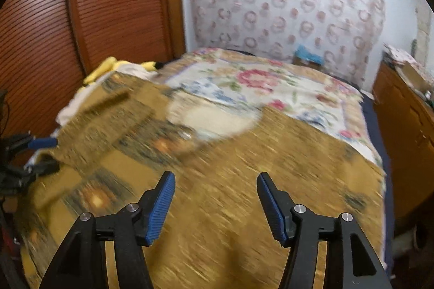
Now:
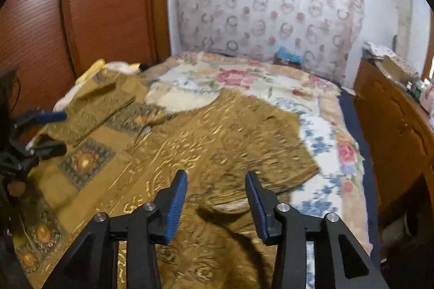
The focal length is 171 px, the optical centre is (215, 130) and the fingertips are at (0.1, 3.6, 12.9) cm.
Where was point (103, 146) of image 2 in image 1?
[119, 180]
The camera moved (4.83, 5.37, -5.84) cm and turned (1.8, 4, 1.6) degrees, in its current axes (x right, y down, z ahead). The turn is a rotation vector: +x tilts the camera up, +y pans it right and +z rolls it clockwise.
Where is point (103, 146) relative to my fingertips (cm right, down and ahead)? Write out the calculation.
In image 1: (119, 180)
Lens distortion: too large to triangulate
Depth by eye: about 24.8 cm
Right of the camera: about -19.4 cm
Down from the camera: about 2.7 cm
Offset = (right, down, depth) - fingertips = (-19.4, 2.7, 24.8) - (0.1, 3.6, 12.9) = (-19.5, -0.9, 11.9) cm
Between the fingers? no
